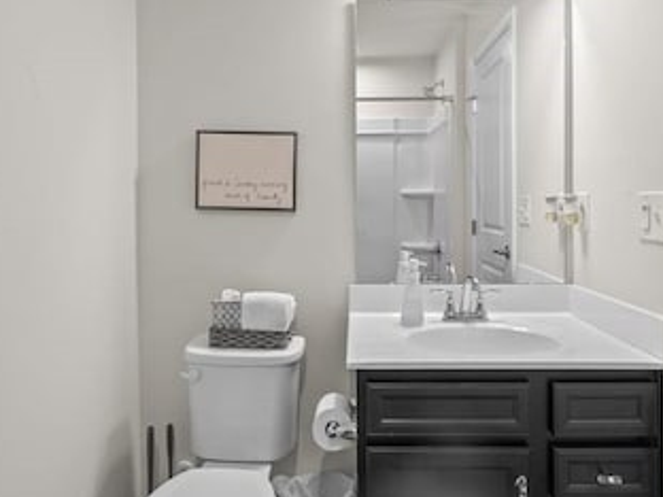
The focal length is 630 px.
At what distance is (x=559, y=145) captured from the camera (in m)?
2.16

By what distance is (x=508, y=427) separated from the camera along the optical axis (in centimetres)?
163

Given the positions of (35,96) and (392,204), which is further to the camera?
(392,204)

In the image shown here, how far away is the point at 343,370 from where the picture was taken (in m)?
2.31

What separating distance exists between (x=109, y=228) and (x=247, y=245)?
0.48m

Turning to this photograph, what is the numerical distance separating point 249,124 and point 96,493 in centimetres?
129

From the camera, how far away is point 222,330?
6.75ft

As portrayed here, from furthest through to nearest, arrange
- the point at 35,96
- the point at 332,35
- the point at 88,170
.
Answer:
the point at 332,35
the point at 88,170
the point at 35,96

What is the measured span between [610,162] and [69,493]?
1.81 m

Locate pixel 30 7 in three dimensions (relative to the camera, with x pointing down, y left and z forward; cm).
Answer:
(-59, 73, 151)

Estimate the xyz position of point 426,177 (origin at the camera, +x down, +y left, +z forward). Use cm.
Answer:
(-26, -34, 223)

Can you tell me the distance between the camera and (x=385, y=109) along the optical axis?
221 cm

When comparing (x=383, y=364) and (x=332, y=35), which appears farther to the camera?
(x=332, y=35)

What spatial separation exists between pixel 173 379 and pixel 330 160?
97 centimetres

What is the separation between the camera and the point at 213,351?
2.03 m

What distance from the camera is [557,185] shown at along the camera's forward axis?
217cm

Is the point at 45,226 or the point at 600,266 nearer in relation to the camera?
the point at 45,226

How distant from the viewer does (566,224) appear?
84.0 inches

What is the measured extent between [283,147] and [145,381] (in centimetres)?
98

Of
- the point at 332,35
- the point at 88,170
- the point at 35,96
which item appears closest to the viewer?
the point at 35,96

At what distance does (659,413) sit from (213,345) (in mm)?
1298

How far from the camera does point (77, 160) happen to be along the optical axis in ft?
5.89

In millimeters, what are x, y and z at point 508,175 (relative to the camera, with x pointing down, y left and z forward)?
(-264, -631, 2208)
